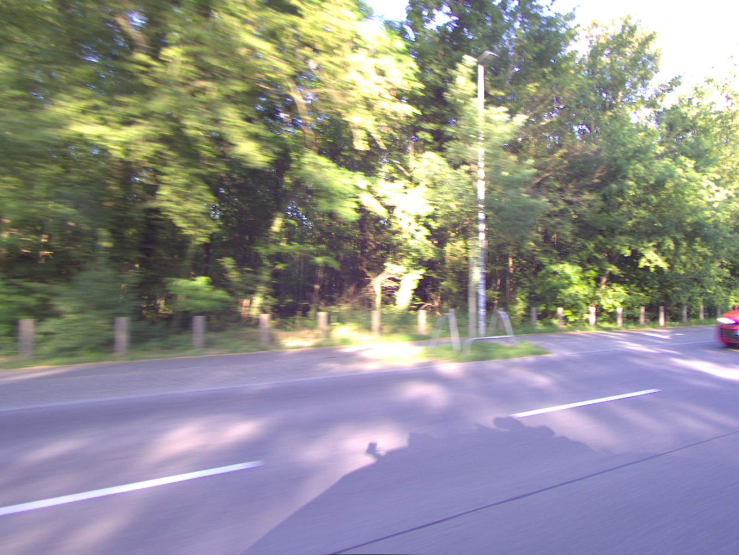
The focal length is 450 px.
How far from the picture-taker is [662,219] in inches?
683

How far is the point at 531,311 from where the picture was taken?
54.8 feet

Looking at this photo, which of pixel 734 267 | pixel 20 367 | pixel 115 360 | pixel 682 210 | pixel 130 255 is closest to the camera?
pixel 20 367

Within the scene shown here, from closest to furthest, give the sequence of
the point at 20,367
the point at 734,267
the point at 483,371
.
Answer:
the point at 483,371 < the point at 20,367 < the point at 734,267

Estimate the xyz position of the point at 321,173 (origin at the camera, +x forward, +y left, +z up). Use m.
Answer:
(11.17, 1.18, 2.44)

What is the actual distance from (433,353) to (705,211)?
15899 millimetres

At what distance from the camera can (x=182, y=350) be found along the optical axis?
10.4 m

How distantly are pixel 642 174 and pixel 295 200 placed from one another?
15059 millimetres

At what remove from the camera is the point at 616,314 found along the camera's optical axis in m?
19.0

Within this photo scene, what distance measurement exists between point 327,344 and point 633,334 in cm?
961

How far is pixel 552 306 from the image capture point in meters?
18.7

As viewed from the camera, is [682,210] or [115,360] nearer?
[115,360]

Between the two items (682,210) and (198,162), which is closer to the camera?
(198,162)

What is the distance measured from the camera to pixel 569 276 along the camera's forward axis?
1650 cm

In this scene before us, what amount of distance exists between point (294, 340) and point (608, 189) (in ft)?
48.2

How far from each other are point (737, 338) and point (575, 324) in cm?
539

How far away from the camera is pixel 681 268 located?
21619 mm

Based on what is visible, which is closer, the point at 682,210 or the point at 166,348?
the point at 166,348

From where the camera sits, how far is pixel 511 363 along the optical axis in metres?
8.62

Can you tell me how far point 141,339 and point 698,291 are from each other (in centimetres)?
2504

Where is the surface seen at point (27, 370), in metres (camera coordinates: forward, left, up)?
(8.08, 6.04, -1.58)

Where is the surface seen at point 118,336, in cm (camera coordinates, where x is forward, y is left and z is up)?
(988, 545, -124)

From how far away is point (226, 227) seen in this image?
20809 mm
